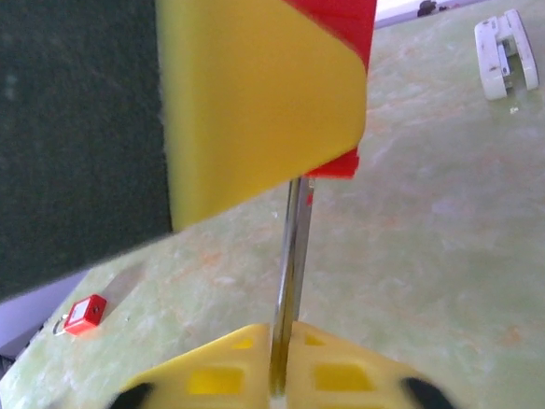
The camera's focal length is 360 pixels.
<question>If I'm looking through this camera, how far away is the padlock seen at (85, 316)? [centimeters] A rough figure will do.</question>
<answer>45 centimeters.</answer>
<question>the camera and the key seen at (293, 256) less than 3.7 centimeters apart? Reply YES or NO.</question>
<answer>NO.</answer>
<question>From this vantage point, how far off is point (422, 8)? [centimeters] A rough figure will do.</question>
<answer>52 centimeters.</answer>
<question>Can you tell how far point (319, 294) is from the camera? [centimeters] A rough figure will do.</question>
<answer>30 centimeters.</answer>
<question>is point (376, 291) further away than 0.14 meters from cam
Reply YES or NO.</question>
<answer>YES.</answer>
